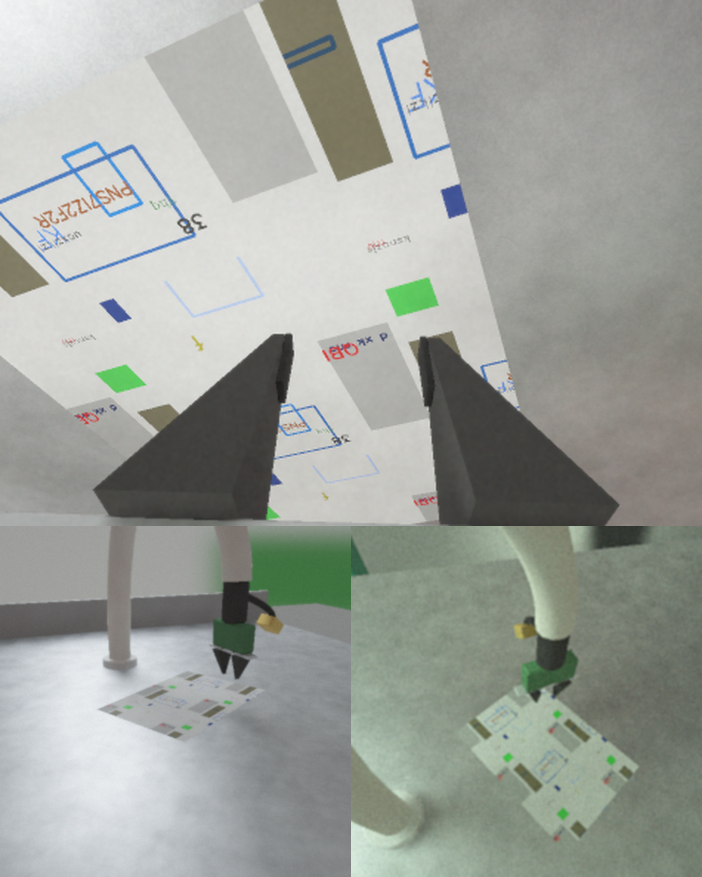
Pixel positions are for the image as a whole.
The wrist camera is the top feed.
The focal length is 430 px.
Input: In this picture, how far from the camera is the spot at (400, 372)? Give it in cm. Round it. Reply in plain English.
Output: The spot at (400, 372) sits 20 cm from the camera.
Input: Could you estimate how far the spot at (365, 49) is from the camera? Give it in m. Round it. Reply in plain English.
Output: The spot at (365, 49) lies at roughly 0.12 m from the camera.
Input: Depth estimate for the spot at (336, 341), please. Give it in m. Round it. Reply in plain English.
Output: Seen from the camera, the spot at (336, 341) lies at a depth of 0.18 m.
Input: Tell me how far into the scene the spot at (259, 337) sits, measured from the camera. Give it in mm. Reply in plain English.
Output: The spot at (259, 337) lies at roughly 183 mm from the camera.
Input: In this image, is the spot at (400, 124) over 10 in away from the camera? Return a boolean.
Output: False
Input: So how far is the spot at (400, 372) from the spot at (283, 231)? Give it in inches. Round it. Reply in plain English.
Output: A straight line from the spot at (400, 372) to the spot at (283, 231) would be 3 in long.
